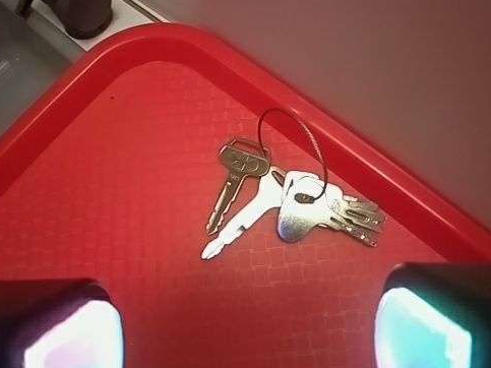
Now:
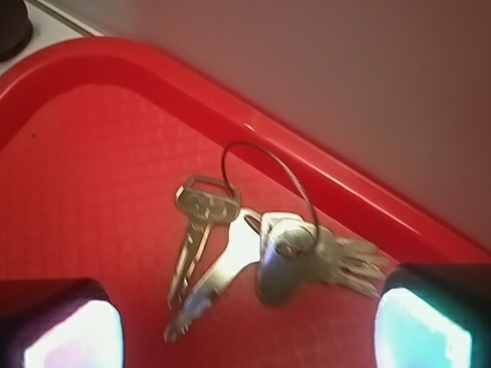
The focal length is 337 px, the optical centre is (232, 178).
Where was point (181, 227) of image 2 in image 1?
[222, 176]
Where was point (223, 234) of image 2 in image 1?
[254, 184]
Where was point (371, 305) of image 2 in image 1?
[369, 252]
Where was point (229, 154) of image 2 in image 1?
[264, 122]
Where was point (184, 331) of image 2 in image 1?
[217, 252]
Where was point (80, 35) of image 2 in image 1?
[152, 21]
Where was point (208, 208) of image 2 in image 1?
[244, 163]
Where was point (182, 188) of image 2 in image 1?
[225, 147]
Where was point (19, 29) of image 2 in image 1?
[103, 13]
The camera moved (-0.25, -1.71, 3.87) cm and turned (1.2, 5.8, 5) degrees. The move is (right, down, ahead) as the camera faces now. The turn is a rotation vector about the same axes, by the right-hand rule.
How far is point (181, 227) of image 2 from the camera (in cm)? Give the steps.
Same point in image 1: (222, 176)
Lens distortion: small
With the camera's turn undone = (222, 176) rotated by (-1.2, -5.8, -5) degrees = (188, 185)
Shift in y = 185 - 227 = -42 px
Pixels from centre = 185 - 178 = 7 px
Depth = (focal length * move down - pixels from centre * move ahead) / shift = (337 * (-1.71) - 7 * 3.87) / (-42) = (-576.27 - 27.09) / (-42) = -603.36 / (-42) = 14.4 cm
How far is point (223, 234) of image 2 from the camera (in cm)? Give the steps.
Same point in image 1: (254, 184)
Lens distortion: small
With the camera's turn undone = (254, 184) rotated by (-1.2, -5.8, -5) degrees = (221, 191)
Shift in y = 191 - 234 = -43 px
Pixels from centre = 191 - 178 = 13 px
Depth = (focal length * move down - pixels from centre * move ahead) / shift = (337 * (-1.71) - 13 * 3.87) / (-43) = (-576.27 - 50.31) / (-43) = -626.58 / (-43) = 14.6 cm
